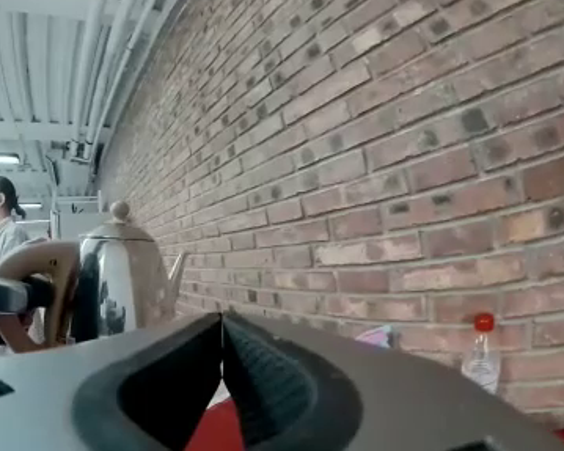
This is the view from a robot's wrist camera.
If I drew a straight line from the surface at column 260, row 54 to the surface at column 286, row 181, how long would it be? [cm] A rough figure will do.
Answer:
39 cm
Pick the farther one: the surface at column 137, row 170 or the surface at column 286, row 181.
Answer:
the surface at column 137, row 170
Depth of the surface at column 99, row 190 from the viewer? [cm] A rough figure will do.
Answer:
257 cm
what depth is the surface at column 260, row 54 at
[cm] A rough figure will do.
Answer:
59 cm
